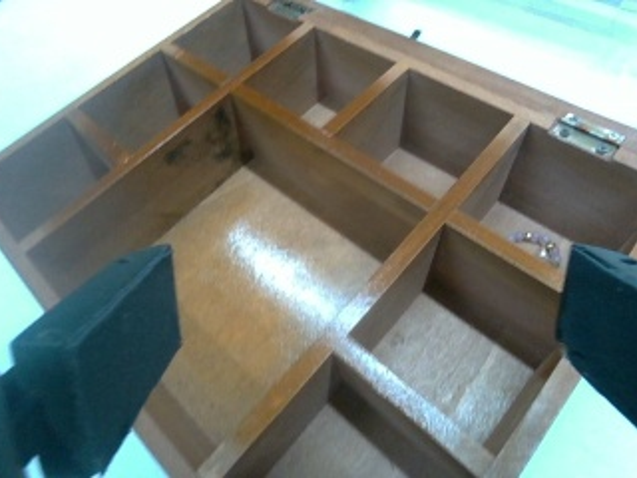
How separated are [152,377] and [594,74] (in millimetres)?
297

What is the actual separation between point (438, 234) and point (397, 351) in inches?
2.24

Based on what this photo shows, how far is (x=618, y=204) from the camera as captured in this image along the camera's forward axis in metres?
0.175

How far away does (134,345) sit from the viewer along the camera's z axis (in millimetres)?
75

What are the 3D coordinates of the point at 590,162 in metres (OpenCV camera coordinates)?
(0.110, -0.031, 0.172)

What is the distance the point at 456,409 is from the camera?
0.563ft

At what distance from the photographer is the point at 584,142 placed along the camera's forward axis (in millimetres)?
172

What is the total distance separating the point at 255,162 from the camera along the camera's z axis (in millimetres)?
256

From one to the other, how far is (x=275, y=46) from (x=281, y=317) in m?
0.143

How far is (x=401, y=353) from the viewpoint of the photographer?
0.612 feet

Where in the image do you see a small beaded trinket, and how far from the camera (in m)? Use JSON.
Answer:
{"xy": [536, 241], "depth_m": 0.206}

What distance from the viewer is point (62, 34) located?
1.188 ft

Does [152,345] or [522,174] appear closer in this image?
[152,345]

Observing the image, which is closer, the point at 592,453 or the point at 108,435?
the point at 108,435

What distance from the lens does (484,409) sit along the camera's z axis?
0.170m

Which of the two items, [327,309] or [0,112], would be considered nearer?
[327,309]

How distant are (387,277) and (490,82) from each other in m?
0.113

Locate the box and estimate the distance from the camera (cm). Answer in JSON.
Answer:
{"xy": [235, 98], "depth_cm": 21.7}

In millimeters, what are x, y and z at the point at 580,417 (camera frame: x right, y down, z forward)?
(102, 70, 166)
